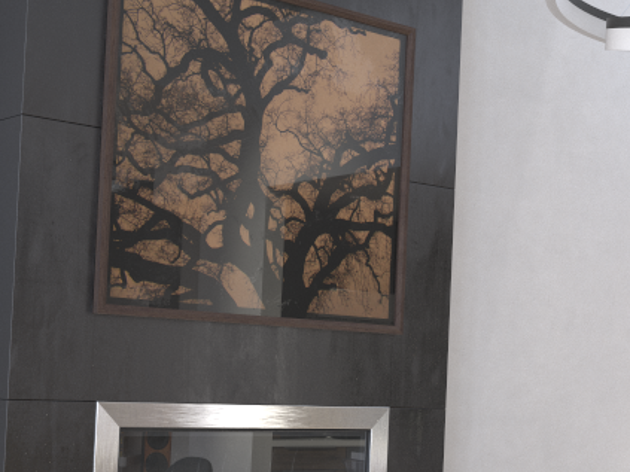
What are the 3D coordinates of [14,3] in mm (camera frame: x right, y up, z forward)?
(-777, 601, 3653)

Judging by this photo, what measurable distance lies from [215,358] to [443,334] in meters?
0.88

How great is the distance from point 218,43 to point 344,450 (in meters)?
1.28

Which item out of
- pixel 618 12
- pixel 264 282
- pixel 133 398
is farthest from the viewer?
pixel 618 12

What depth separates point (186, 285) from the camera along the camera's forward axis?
149 inches

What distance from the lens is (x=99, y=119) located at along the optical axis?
12.1 feet

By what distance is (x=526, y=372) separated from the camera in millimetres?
5025

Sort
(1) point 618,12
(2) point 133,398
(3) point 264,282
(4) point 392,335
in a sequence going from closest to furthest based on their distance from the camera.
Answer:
(2) point 133,398
(3) point 264,282
(4) point 392,335
(1) point 618,12

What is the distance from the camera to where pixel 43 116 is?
359 cm

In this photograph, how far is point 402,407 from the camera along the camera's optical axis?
13.9 ft

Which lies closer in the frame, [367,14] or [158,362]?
[158,362]

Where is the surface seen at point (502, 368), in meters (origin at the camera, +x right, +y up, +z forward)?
(0.71, -0.50, 4.95)

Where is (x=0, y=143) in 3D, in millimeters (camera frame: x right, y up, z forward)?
(-818, 237, 3648)

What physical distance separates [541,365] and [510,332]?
0.21 m

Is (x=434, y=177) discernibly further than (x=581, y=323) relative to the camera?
No

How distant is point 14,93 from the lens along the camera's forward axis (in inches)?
142

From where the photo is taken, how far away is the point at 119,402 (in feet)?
12.0

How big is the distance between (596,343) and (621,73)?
1.13 m

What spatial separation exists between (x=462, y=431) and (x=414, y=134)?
1.17 meters

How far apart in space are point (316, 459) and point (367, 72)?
1.22m

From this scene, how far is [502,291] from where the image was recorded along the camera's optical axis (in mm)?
4972

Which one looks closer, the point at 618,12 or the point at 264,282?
the point at 264,282

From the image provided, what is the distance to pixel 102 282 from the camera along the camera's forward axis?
362 cm
